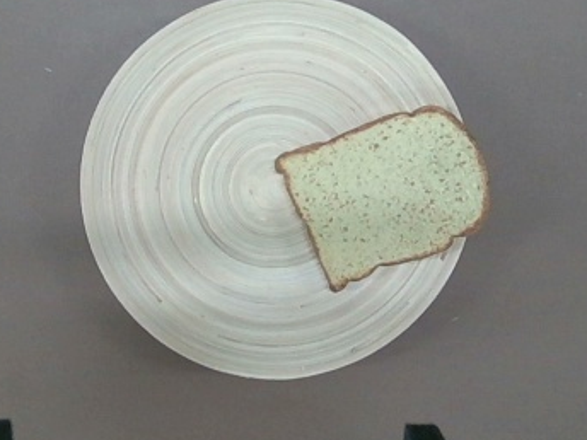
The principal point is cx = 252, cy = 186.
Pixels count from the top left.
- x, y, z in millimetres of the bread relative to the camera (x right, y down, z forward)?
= (101, 8, 498)
